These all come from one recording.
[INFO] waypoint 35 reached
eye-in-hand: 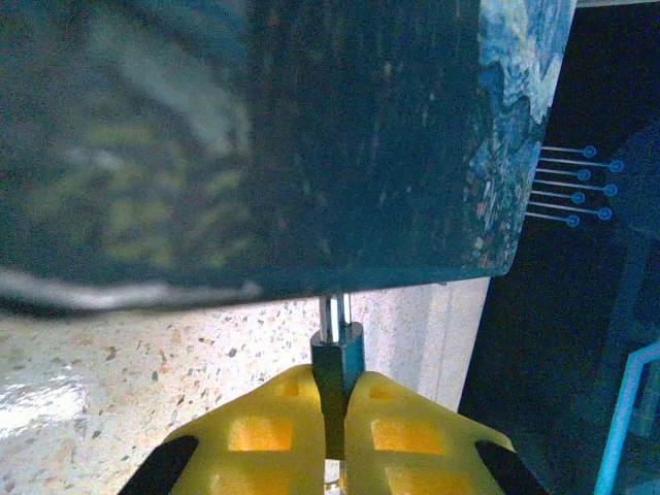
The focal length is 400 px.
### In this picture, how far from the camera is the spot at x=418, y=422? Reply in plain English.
Around 6.9 cm.

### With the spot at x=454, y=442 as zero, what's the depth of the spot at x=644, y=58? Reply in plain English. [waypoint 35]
Just about 53.3 cm.

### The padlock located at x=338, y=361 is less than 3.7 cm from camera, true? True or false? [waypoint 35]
False.

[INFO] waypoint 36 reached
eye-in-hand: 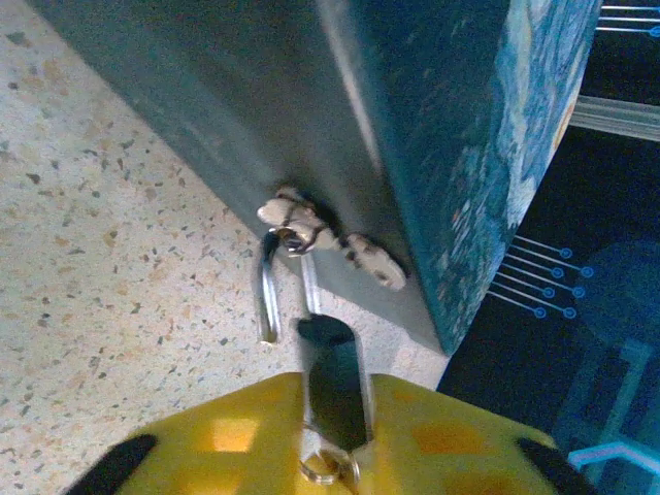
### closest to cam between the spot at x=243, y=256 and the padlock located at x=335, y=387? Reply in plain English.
Looks like the padlock located at x=335, y=387.

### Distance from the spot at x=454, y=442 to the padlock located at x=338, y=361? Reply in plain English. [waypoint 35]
About 2.9 cm.

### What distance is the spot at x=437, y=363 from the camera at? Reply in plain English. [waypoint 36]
The spot at x=437, y=363 sits about 55.7 cm away.

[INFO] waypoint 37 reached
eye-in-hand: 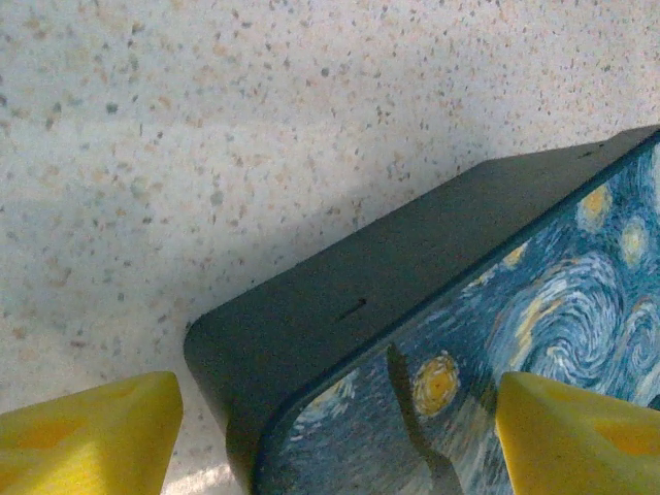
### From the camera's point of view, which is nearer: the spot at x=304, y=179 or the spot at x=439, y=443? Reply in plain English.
Going with the spot at x=439, y=443.

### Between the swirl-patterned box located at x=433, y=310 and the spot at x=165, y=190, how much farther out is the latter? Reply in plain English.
Something like 4.6 cm.

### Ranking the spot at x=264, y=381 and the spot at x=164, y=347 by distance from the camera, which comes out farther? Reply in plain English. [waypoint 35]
The spot at x=264, y=381 is the more distant one.

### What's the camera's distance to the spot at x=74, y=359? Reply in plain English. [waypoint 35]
Roughly 9.3 cm.

